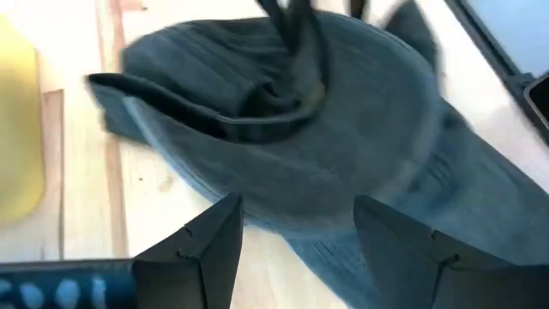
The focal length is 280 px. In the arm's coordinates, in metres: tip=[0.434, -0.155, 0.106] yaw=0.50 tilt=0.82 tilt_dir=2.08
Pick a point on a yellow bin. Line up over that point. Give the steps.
Yellow bin: at (21, 168)
Going straight down, the gripper lands at: (293, 243)
Offset right in the picture: about -0.187 m
Offset up in the picture: about 0.046 m
Picture right, in the arm's axes = (cos(yaw), sin(yaw)) = (cos(0.50), sin(0.50)) = (0.878, 0.479)
Picture up, in the arm's axes = (-sin(yaw), cos(yaw)) = (-0.479, 0.878)
Move = offset right * picture right + offset up * picture up = -0.187 * (0.878, 0.479) + 0.046 * (-0.479, 0.878) = (-0.186, -0.049) m
Goal = tip + move = (0.434, -0.155) + (-0.186, -0.049) = (0.248, -0.204) m
Distance to move = sqrt((-0.186)^2 + (-0.049)^2) = 0.192 m
Lined up already (within 0.02 m)? 0.192 >= 0.02, so no
